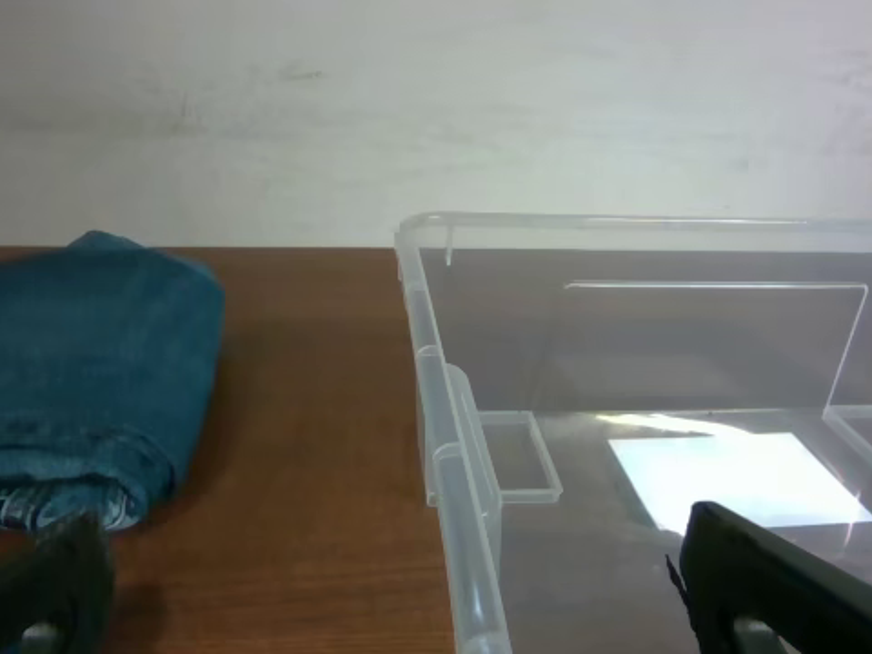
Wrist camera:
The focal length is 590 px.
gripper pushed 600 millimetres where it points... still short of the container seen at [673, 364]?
No.

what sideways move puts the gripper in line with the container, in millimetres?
Right by 179 millimetres.

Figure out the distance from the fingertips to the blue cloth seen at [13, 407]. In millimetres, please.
295 millimetres.

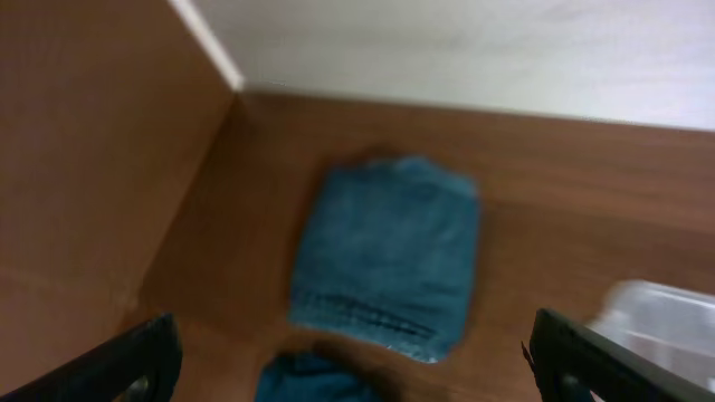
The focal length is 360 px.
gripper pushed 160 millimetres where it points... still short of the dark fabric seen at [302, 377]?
Yes.

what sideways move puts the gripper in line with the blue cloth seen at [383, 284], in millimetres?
Right by 30 millimetres.

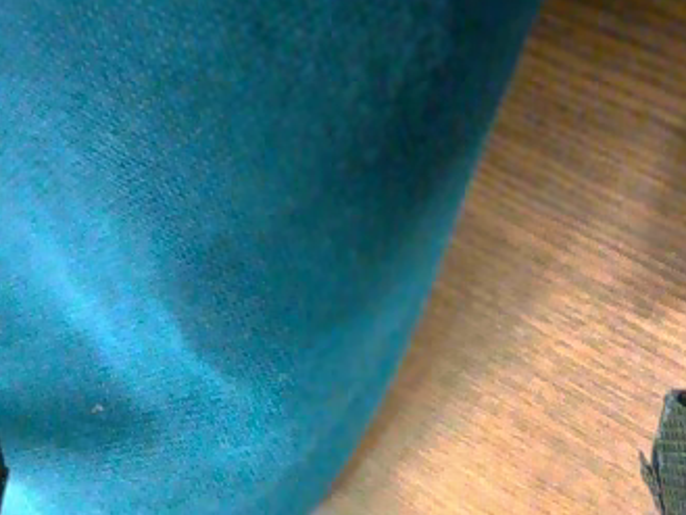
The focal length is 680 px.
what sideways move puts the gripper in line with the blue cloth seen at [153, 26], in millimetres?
Left by 18 millimetres.

